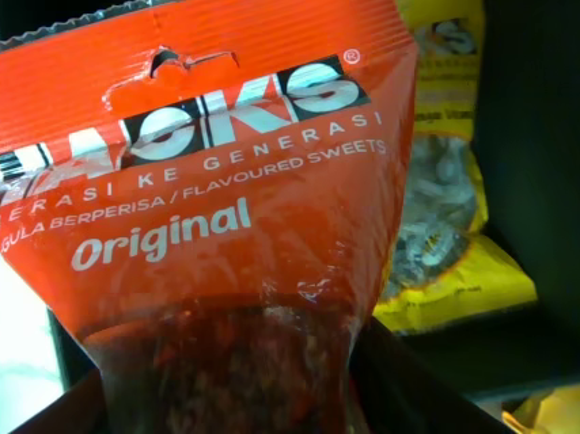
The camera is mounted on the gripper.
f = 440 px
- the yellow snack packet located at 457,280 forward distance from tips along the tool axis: 88 mm.
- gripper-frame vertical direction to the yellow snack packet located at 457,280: Down.
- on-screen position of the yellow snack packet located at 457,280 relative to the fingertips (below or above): Above.
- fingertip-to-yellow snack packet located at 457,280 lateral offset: 87 mm right.
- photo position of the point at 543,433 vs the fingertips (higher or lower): Lower.
